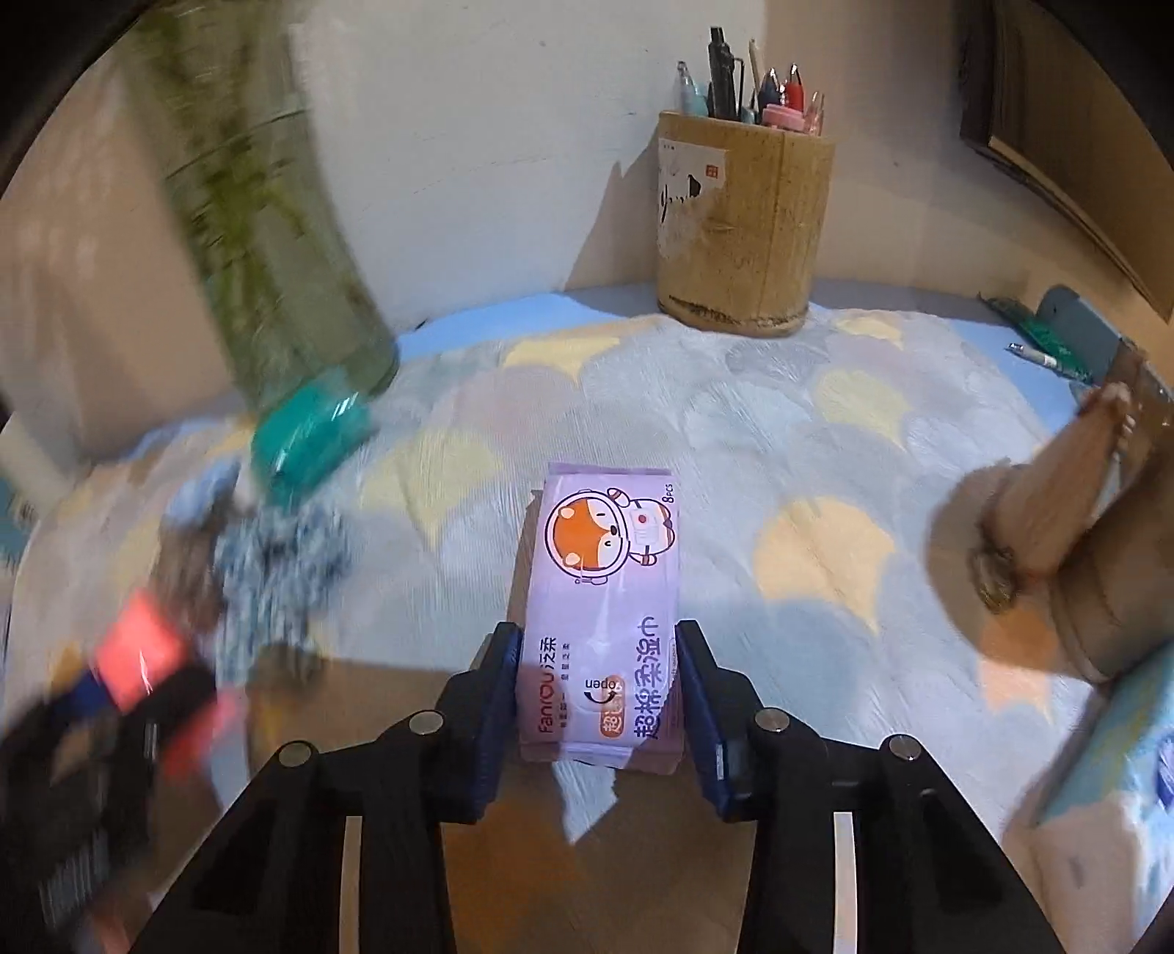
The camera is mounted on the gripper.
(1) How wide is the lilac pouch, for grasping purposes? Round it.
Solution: 4 cm.
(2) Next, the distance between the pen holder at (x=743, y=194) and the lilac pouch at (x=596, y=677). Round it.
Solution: 20 cm.
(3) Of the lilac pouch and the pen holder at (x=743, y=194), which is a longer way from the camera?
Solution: The pen holder.
